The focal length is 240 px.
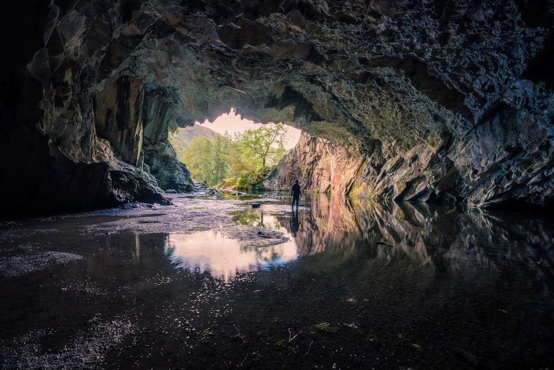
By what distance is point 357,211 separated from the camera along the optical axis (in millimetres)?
13578

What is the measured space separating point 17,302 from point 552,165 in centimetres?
1929

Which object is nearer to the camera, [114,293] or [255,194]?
[114,293]

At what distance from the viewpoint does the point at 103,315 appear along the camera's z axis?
2.36m

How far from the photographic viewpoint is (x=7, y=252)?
4246 millimetres

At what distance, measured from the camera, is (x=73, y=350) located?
72.6 inches

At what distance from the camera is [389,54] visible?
39.5 feet

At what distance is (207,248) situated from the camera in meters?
4.92

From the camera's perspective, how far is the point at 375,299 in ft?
9.39

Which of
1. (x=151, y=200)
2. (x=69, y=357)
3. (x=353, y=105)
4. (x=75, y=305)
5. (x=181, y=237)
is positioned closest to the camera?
(x=69, y=357)

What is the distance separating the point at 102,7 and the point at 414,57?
44.3 ft

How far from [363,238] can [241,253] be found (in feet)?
11.2

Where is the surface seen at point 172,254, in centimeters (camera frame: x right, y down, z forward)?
(-195, 128, 446)

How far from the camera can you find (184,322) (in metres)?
2.31

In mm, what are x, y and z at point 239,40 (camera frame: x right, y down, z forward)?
(-1787, -6808, 11336)

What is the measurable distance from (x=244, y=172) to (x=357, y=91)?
40.1 metres

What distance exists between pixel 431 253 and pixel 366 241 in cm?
139

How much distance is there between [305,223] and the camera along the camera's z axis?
28.2 ft

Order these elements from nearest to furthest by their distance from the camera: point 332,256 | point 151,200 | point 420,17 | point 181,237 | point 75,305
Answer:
point 75,305, point 332,256, point 181,237, point 420,17, point 151,200

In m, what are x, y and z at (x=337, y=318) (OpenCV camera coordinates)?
(0.61, 1.34, 2.43)

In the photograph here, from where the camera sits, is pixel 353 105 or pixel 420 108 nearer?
pixel 420 108

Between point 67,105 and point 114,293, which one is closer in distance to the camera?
point 114,293

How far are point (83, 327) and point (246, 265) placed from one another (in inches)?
85.1
